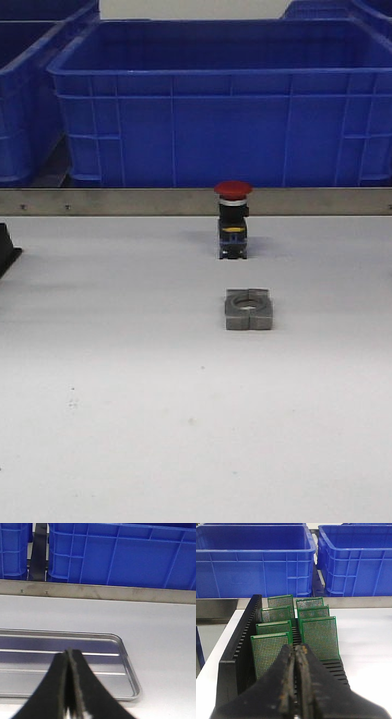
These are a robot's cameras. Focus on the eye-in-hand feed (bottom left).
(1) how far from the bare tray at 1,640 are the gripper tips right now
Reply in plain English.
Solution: Right now, the bare tray at 1,640 is 0.325 m from the gripper tips.
